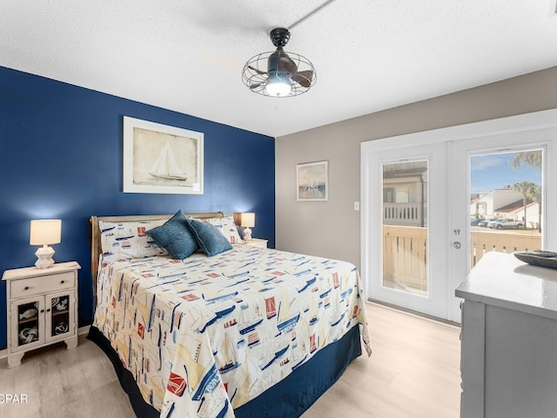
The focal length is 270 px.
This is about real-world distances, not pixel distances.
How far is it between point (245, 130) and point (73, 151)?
91.9 inches

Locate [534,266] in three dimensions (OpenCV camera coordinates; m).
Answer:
(1.16, 0.26, 1.25)

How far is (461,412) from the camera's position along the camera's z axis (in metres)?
0.93

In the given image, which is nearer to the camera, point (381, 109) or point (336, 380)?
point (336, 380)

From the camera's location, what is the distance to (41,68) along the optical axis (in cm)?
225

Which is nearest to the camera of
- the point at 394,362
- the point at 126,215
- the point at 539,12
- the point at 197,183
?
the point at 539,12

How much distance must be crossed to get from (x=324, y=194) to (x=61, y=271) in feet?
10.5

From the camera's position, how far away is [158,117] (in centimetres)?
321

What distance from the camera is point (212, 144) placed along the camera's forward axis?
3795 mm

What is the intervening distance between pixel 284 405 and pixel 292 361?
24 centimetres

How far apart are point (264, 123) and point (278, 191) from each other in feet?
4.00

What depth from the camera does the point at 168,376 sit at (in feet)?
4.10

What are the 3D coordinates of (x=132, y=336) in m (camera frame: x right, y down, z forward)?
(-0.97, 0.84, 1.73)

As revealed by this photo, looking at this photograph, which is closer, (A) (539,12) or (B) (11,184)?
(A) (539,12)

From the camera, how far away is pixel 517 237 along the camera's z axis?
259cm

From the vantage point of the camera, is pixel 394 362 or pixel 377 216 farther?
pixel 377 216

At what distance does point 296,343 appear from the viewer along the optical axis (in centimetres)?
168

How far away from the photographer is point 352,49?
206 cm

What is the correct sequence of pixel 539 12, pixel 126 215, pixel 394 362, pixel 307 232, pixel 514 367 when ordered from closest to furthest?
pixel 514 367 → pixel 539 12 → pixel 394 362 → pixel 126 215 → pixel 307 232

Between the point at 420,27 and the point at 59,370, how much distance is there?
364 centimetres

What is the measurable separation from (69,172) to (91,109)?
0.70 metres

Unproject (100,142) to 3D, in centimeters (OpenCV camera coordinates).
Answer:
(-190, -71, 278)

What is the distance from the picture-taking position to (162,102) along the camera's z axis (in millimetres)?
3076
